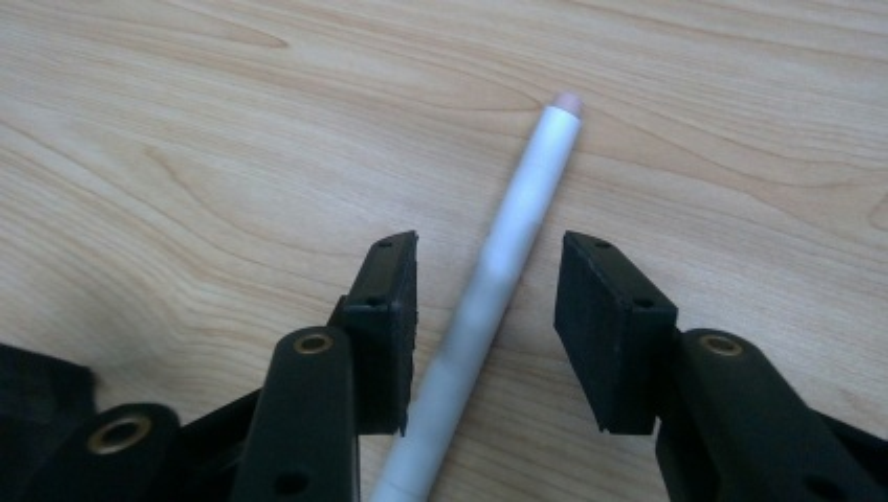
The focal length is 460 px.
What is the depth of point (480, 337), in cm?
11.6
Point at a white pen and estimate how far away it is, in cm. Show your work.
Location: (472, 335)
Edge pixels: (464, 293), (502, 310)
Size in pixels = sqrt((502 - 464)**2 + (310 - 293)**2) = 42 px
Real size ~ 1.1 cm
Distance = focal length * real size / size in pixels = 460 * 1.1 / 42 = 12.0 cm
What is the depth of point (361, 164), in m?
0.149
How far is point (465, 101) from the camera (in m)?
0.155
